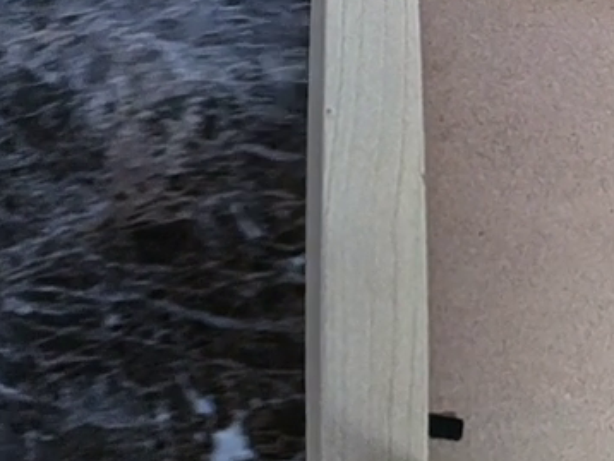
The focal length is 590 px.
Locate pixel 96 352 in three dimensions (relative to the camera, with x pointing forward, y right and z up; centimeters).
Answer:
(11.4, -4.3, -2.5)

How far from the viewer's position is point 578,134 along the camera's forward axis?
12.4 cm

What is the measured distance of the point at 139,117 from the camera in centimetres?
12.2

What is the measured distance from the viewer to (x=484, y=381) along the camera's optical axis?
0.11 metres

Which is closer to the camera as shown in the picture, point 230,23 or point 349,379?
point 349,379

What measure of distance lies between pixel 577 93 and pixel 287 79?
68mm

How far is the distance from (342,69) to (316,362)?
5.5 centimetres

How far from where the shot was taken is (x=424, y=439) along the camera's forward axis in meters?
0.10

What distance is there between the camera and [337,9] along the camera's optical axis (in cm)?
11.1

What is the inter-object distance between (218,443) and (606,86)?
0.393ft

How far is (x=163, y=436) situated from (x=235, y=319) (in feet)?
0.09

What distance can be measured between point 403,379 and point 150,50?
87 millimetres

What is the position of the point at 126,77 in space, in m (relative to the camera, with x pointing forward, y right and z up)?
(0.122, -0.040, 0.033)

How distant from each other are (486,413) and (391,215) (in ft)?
0.15

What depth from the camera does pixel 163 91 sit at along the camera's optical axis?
0.403ft

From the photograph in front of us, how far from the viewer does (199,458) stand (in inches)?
4.47

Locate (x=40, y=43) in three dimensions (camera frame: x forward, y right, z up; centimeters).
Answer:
(12.1, -6.2, 4.2)

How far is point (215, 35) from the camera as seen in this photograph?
12.6 cm

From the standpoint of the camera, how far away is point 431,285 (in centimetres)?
11.6
